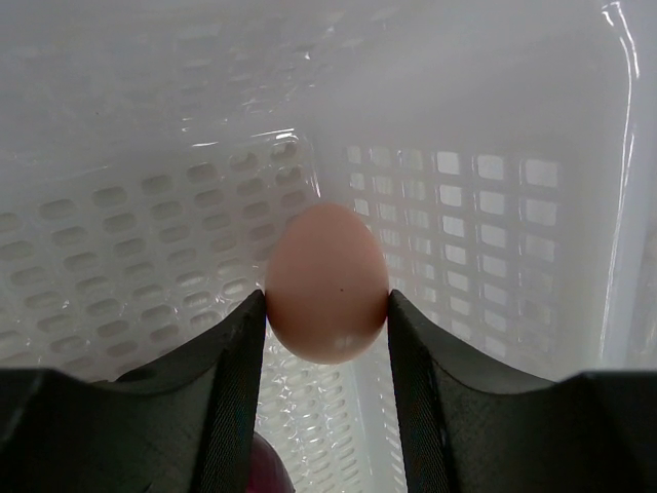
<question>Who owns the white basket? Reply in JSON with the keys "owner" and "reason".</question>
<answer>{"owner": null, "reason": "The photo doesn't show who owns the basket, so I can't tell."}</answer>
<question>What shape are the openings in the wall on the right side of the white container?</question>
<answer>They are roughly rectangular with rounded corners.</answer>
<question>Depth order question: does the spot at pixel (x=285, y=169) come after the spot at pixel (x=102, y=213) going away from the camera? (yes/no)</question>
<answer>yes</answer>
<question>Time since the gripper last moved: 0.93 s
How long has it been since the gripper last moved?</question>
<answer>0.93 s</answer>
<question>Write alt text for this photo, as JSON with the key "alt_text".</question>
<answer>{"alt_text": "Two black gripper fingers around a light brown egg inside a white plastic basket with rows of holes."}</answer>
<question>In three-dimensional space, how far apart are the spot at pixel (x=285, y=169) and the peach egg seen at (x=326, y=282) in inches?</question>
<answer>2.0 inches</answer>
